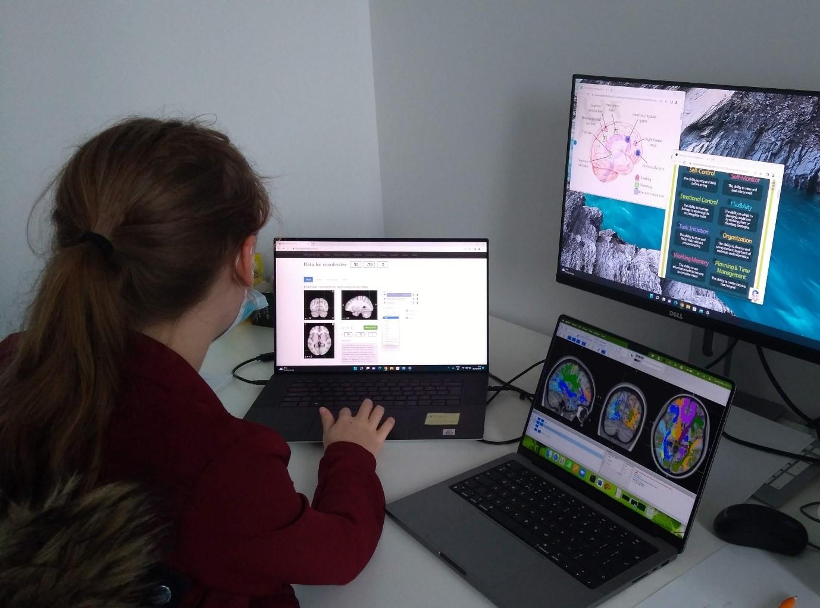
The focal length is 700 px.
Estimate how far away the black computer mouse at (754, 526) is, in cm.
85.2
